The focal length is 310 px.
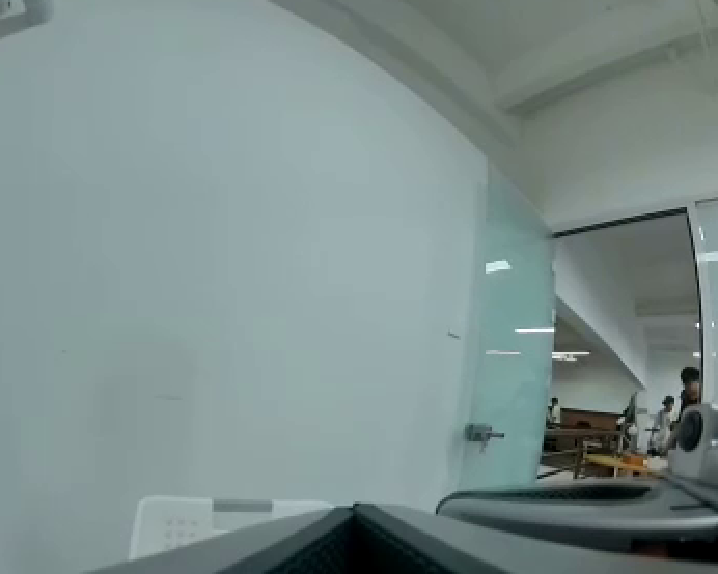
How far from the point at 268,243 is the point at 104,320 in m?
0.488

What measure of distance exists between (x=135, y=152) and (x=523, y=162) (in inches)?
105.74

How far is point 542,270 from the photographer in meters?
1.851

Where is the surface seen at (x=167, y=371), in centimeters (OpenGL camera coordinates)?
(-48.4, -19.8, -69.2)

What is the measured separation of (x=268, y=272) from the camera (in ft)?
2.967

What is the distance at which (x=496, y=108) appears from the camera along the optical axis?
91.98 inches

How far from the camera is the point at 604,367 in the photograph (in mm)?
3775

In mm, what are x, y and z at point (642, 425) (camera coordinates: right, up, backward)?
(3492, -1515, -2805)

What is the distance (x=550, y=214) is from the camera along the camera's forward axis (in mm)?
2123

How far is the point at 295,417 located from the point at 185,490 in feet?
1.216

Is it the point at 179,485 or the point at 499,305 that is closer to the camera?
the point at 179,485

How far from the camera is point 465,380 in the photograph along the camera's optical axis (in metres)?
1.334

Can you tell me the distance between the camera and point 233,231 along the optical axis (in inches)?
34.10

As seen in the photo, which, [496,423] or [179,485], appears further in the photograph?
[496,423]

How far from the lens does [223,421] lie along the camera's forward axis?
741 millimetres

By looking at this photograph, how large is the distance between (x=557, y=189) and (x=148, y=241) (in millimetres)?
2544

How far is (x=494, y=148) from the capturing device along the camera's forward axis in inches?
88.94

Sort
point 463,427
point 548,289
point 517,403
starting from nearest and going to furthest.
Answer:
point 463,427 → point 517,403 → point 548,289

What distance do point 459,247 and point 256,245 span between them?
0.943m

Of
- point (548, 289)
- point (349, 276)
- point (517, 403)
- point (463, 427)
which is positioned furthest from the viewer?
point (548, 289)

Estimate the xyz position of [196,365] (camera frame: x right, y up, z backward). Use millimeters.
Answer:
(-423, -192, -737)

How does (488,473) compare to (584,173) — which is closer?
(488,473)

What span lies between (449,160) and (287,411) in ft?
4.490
